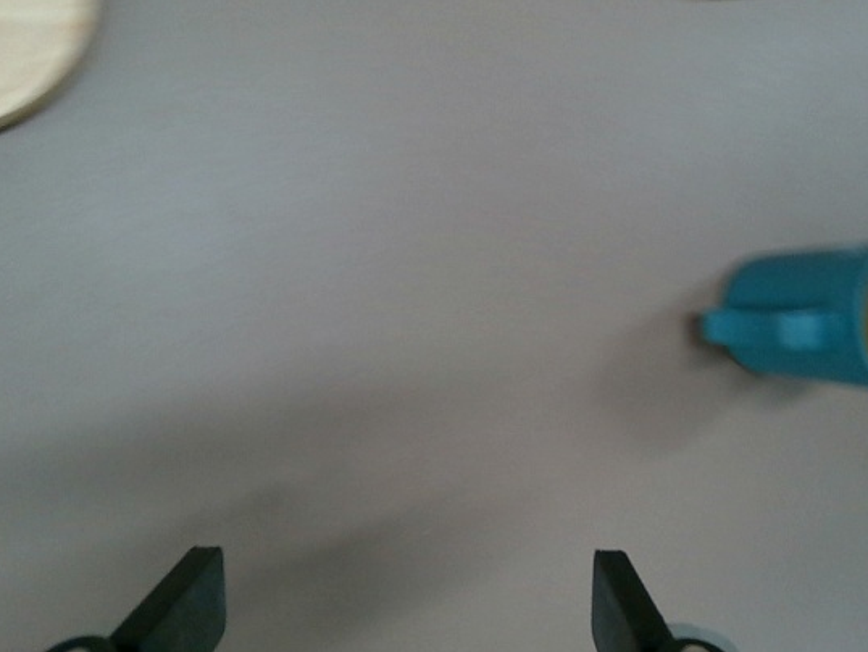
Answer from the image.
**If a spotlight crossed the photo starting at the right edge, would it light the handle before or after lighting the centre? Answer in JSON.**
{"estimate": "before"}

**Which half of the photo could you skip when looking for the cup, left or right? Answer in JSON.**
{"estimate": "left"}

